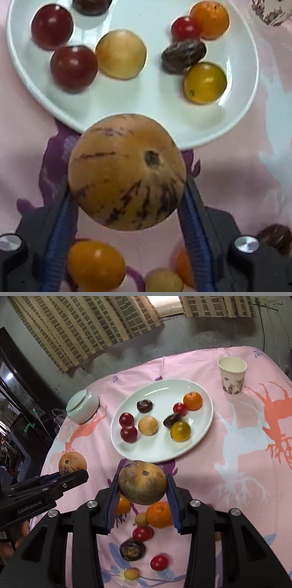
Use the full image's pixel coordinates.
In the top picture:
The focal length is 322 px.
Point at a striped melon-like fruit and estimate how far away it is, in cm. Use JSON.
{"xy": [127, 172], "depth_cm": 9.7}
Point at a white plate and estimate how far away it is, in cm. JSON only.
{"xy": [231, 115], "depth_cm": 28.5}
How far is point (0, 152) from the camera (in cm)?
24.1
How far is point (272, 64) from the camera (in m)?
0.367
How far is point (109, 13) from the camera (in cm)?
33.5
